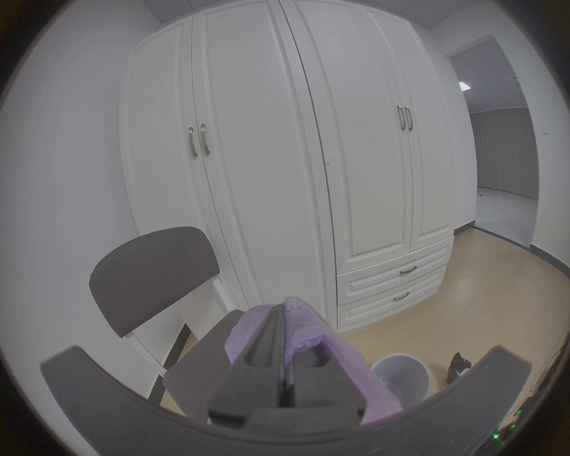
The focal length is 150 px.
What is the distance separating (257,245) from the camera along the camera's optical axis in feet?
1.826

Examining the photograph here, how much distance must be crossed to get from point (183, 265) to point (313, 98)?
683 mm

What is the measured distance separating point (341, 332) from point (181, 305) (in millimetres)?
875

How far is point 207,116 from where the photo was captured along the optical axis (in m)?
0.417

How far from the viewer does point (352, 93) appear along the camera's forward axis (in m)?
0.414

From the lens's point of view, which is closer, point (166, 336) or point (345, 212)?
point (345, 212)

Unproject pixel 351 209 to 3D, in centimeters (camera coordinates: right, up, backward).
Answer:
(24.9, 7.2, -53.8)

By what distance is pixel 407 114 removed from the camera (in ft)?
1.425

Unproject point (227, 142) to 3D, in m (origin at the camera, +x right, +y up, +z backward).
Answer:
(-0.189, 0.285, -0.449)

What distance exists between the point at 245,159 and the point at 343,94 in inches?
16.60

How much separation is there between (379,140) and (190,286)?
2.699ft

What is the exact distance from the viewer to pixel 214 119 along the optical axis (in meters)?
0.422

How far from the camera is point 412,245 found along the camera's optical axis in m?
0.607

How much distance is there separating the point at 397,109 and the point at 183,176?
86.4 cm

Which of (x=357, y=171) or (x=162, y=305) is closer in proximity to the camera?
(x=162, y=305)

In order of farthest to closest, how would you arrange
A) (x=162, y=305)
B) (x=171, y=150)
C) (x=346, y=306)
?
(x=346, y=306), (x=171, y=150), (x=162, y=305)

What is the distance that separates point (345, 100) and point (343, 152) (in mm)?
196

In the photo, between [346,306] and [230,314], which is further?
[346,306]

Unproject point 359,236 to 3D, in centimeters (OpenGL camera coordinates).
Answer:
(29.6, -3.1, -57.2)

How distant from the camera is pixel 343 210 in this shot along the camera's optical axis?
537mm

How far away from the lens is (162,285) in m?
0.337

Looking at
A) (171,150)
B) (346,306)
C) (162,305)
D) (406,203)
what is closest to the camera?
(162,305)

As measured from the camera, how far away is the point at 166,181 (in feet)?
1.532
